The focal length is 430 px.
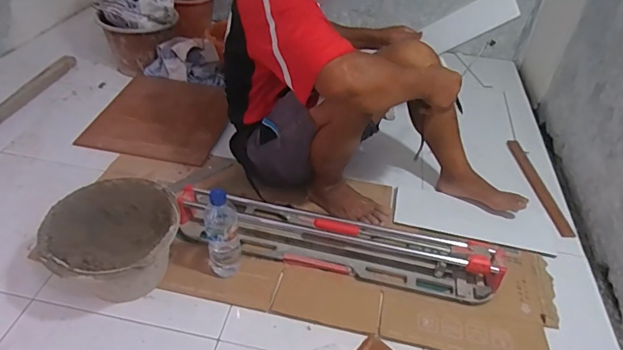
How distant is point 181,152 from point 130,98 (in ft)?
1.27

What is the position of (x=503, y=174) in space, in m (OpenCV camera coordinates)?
(0.546, -0.002, 1.221)

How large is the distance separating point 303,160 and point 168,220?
0.31m

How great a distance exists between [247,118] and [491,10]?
69.9 centimetres

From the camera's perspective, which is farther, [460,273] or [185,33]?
[185,33]

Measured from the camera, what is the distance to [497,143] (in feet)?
4.46

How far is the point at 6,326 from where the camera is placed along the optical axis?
83.6 cm

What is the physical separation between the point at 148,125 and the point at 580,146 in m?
1.31

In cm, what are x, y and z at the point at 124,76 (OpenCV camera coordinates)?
(-68.6, -36.2, 157.3)

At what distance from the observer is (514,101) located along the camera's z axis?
1.62 m

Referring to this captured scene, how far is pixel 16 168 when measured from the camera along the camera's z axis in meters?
1.18

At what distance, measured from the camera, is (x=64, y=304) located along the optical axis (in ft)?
2.87

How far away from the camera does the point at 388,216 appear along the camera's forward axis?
1.07 meters

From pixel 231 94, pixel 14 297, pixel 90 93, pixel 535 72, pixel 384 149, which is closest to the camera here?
pixel 14 297

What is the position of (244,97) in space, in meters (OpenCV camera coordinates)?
(-0.159, -0.185, 1.028)

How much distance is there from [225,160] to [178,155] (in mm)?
132

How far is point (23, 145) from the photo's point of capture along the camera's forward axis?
50.05 inches

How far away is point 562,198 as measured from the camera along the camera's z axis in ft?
3.96

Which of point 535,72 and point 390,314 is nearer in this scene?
point 390,314

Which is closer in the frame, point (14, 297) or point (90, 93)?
point (14, 297)

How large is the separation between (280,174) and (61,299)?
52.2cm

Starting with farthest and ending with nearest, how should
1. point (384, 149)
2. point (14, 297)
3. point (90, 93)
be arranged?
point (90, 93) → point (384, 149) → point (14, 297)

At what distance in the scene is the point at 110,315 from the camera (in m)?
0.86
